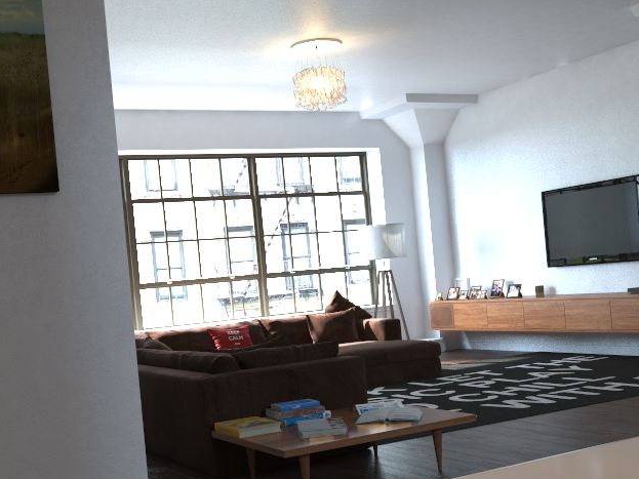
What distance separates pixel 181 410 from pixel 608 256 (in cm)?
544

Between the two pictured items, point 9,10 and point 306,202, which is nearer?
point 9,10

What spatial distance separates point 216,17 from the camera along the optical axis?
22.1 ft

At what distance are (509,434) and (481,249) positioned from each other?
559cm

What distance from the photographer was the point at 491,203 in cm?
1064

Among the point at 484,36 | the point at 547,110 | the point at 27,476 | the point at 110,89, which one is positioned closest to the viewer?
the point at 27,476

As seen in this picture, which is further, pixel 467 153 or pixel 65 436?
pixel 467 153

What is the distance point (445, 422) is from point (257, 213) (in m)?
6.48

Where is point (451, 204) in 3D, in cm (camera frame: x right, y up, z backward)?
(163, 42, -1129)

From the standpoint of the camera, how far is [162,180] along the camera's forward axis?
10258mm

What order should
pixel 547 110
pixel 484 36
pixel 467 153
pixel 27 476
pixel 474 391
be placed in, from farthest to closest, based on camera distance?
pixel 467 153, pixel 547 110, pixel 484 36, pixel 474 391, pixel 27 476

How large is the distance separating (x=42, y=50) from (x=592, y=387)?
18.2 feet

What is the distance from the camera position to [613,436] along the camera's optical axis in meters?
5.08

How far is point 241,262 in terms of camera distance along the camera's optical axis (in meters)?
10.6

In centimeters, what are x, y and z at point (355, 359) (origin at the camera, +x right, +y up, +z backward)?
(21, -70, -530)

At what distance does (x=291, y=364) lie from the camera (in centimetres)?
516

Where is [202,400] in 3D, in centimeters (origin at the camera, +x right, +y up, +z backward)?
(-63, -86, -481)

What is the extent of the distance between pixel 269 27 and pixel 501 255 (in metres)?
4.61

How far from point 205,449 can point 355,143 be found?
6.73 m

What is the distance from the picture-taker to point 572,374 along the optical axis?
7.81 metres

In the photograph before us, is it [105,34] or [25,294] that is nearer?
[25,294]

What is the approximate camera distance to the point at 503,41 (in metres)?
8.29

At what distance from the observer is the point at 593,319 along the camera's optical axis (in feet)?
28.7
